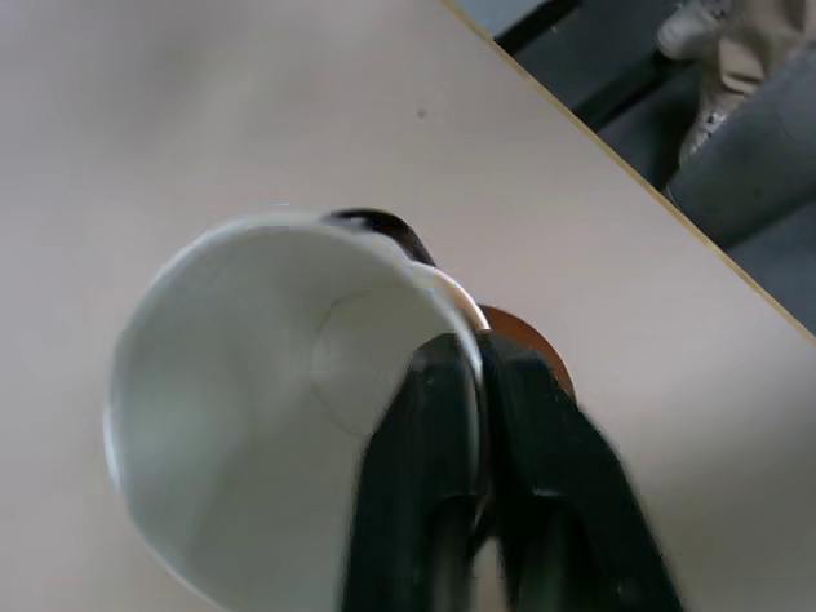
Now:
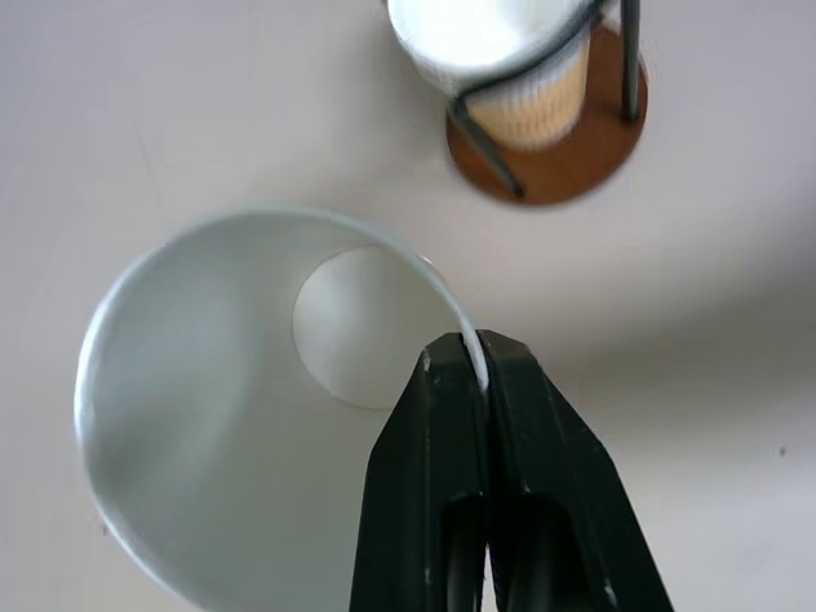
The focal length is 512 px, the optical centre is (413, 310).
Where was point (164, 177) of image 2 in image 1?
[23, 518]
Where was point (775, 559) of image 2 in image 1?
out of view
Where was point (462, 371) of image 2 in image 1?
on the gripper
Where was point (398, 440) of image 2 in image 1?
on the gripper
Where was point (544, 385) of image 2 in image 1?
on the gripper
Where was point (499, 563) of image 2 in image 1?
on the gripper
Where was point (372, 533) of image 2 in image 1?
on the gripper
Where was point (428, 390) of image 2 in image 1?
on the gripper
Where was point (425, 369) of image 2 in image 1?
on the gripper
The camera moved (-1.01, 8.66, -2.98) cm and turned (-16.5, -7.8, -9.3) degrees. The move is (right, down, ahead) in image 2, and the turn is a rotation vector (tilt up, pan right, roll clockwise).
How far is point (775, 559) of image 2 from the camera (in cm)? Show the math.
Match in image 1: out of view, so can't triangulate
Estimated depth ≈ 22.2 cm
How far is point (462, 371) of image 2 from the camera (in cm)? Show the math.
Match in image 1: it moves with the camera, so can't triangulate
Estimated depth ≈ 7.4 cm
